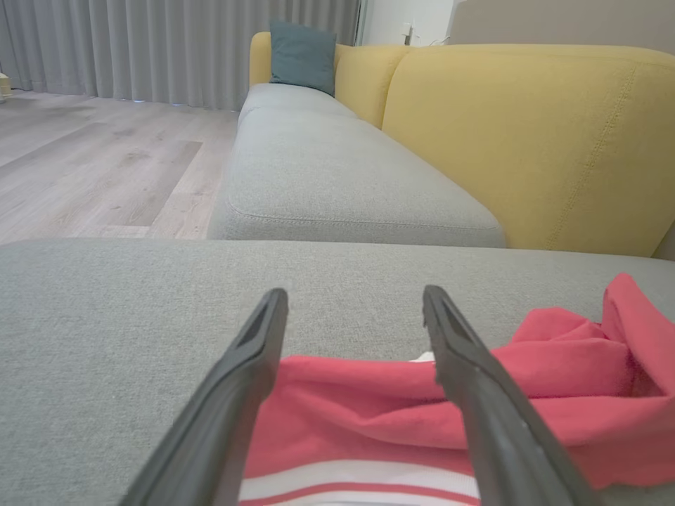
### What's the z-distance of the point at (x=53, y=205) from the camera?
It's about 120.7 cm away.

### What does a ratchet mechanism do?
It allows motion in one direction while blocking it in the other.

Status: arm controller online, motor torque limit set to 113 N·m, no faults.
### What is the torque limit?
The motor torque limit is 113 N·m.

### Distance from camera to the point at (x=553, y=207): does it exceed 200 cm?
No

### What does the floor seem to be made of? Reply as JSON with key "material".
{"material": "wood or wood-look planks"}

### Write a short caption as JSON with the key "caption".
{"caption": "A gripper over a pinkish-red cloth on a grey and yellow sofa"}

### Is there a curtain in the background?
Yes, there is.

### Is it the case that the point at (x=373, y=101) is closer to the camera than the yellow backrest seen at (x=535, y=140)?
No

